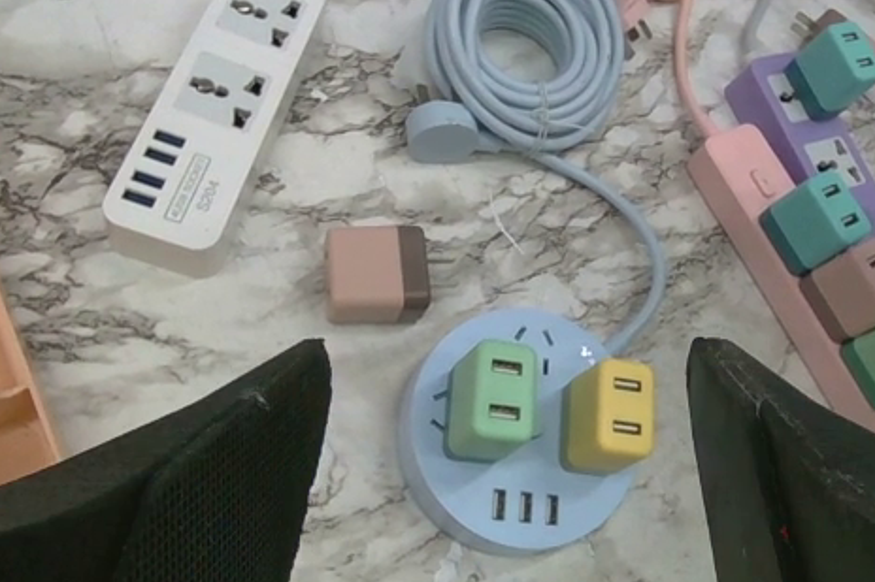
Suppose you stand behind the camera facing the same way. Which shoulder, right or left, is the yellow plug located at (610, 390) closer to? Right.
Suppose the image is a map with north at the bottom. Is the round blue socket hub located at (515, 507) north of the yellow plug located at (610, 390)? Yes.
If this photo were flipped top-to-bottom, on which side of centre would the yellow plug located at (610, 390) be: right or left? Right.
If your eyes travel down the frame, which of the round blue socket hub or the green plug located at (493, 375) is the final one they meet? The round blue socket hub.
